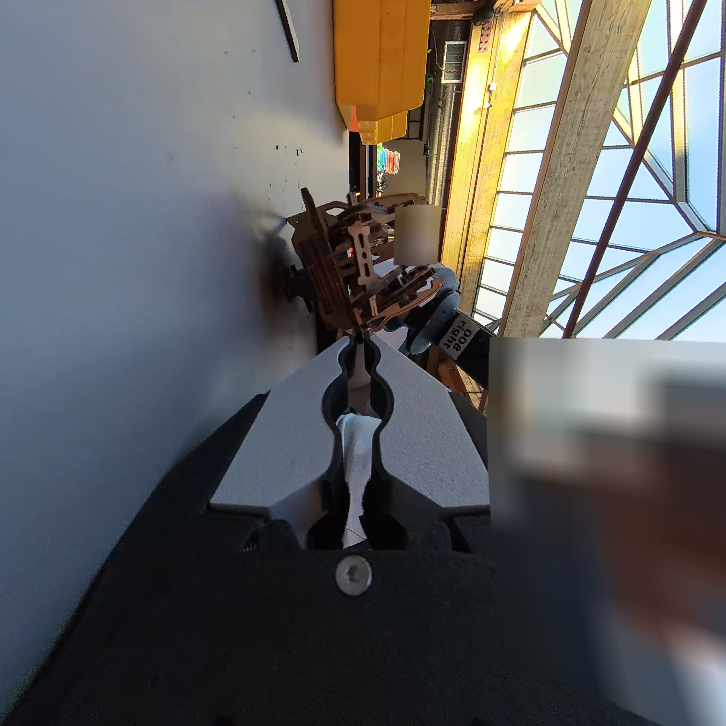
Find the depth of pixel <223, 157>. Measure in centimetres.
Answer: 9.7 centimetres, roughly.
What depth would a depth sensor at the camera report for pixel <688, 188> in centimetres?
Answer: It's 493.6 centimetres away.
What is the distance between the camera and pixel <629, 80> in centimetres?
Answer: That's 493.0 centimetres.
